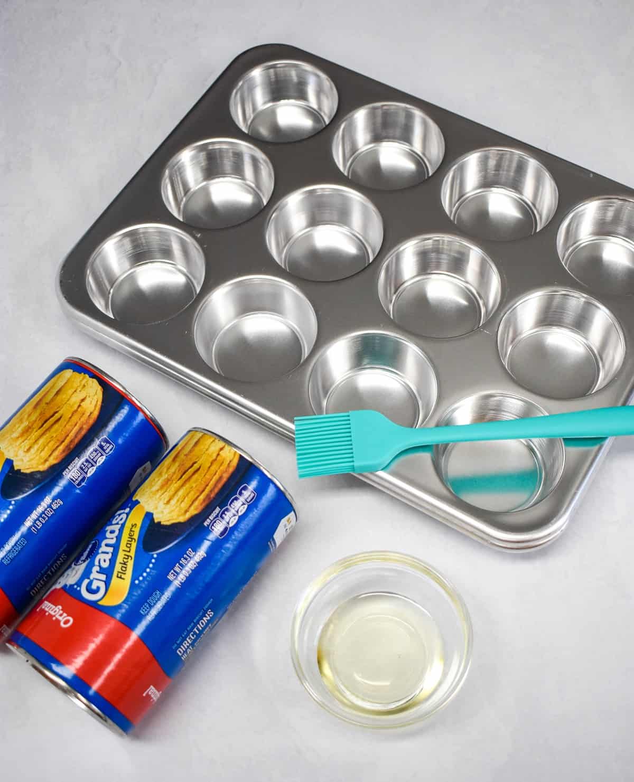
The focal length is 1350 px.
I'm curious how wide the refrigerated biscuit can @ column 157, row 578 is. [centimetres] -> The estimated width of the refrigerated biscuit can @ column 157, row 578 is 7.1 centimetres.
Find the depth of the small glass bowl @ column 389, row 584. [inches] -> From the viewpoint of this photo, the small glass bowl @ column 389, row 584 is 27.2 inches away.
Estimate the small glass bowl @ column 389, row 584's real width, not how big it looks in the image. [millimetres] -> The breadth of the small glass bowl @ column 389, row 584 is about 91 millimetres.
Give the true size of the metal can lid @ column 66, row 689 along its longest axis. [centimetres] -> End to end, the metal can lid @ column 66, row 689 spans about 7.0 centimetres.
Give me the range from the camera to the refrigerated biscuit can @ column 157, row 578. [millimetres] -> From where the picture was taken, the refrigerated biscuit can @ column 157, row 578 is about 641 millimetres away.
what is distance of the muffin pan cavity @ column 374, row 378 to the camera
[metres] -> From the lens, the muffin pan cavity @ column 374, row 378 is about 0.780 metres away.
